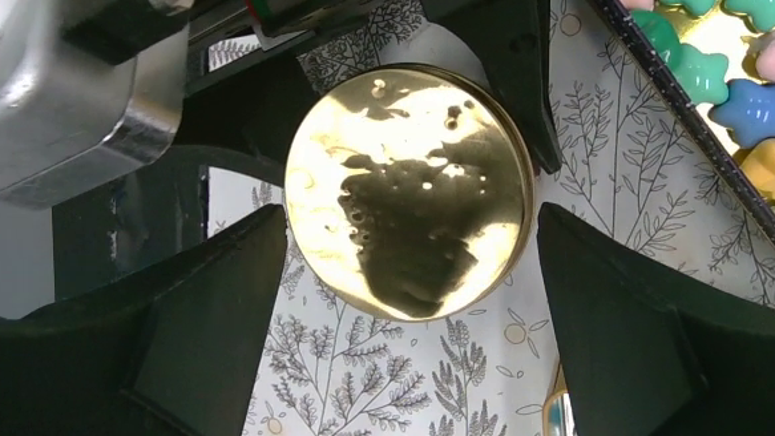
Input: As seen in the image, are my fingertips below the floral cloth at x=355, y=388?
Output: No.
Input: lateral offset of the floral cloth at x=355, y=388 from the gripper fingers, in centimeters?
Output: The sideways correction needed to align the end effector with the floral cloth at x=355, y=388 is 2.9 centimeters to the left.
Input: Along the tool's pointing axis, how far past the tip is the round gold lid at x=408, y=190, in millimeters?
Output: To be level with the round gold lid at x=408, y=190, the gripper must still advance 14 millimeters.
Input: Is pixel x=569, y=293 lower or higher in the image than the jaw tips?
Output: In the image, pixel x=569, y=293 appears lower than the jaw tips.
